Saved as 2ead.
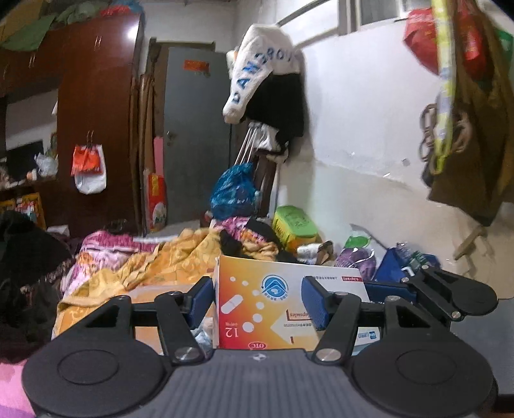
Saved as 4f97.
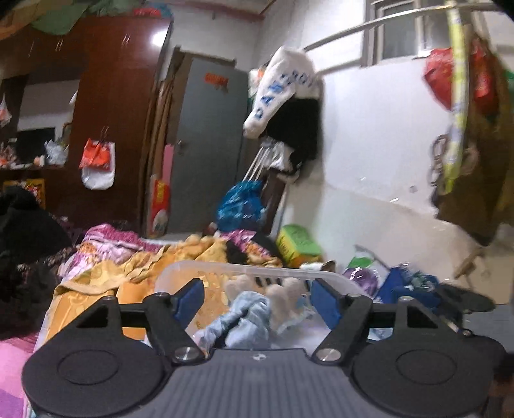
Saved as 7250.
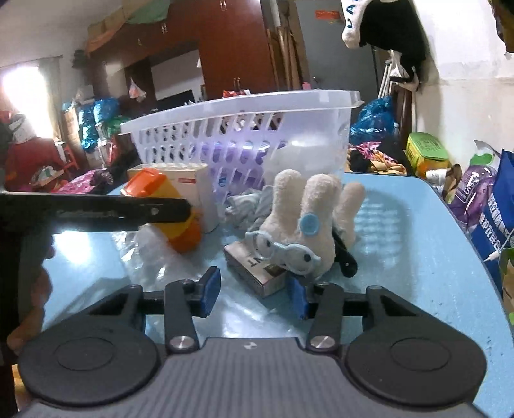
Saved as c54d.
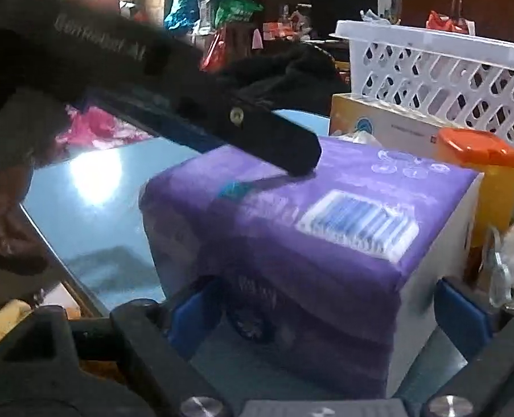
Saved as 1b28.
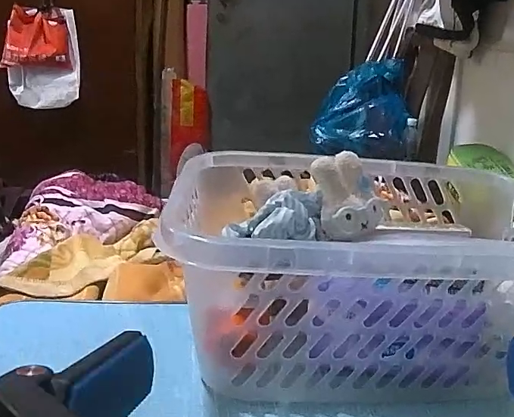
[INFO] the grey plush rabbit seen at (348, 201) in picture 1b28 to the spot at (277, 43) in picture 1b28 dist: 94.3 inches
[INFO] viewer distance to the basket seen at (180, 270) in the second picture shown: 11.5 inches
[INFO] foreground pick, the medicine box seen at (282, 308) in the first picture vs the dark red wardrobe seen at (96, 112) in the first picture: the medicine box
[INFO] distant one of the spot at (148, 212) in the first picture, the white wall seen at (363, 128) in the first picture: the spot at (148, 212) in the first picture
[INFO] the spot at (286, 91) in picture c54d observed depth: 54.0 inches
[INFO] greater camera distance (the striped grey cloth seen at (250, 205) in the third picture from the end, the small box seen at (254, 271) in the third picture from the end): the striped grey cloth
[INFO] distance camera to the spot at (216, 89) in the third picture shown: 87.3 inches
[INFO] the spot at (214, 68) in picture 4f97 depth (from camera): 83.3 inches
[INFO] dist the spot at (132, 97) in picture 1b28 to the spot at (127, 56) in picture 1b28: 7.2 inches
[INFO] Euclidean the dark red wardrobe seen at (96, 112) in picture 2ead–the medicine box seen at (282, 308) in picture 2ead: 89.8 inches
